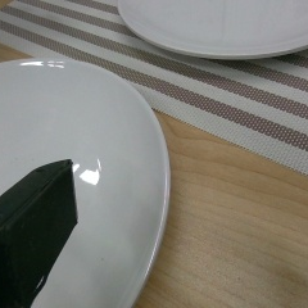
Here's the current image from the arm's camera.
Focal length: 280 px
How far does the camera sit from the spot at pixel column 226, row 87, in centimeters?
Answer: 18.5 cm.
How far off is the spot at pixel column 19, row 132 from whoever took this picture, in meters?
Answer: About 0.183 m.
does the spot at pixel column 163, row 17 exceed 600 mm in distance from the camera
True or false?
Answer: False.
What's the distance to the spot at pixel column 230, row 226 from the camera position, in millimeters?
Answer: I'd estimate 132 mm.
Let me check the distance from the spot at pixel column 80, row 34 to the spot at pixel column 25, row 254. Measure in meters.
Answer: 0.231 m
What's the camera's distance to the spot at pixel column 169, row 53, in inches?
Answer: The spot at pixel column 169, row 53 sits about 8.5 in away.
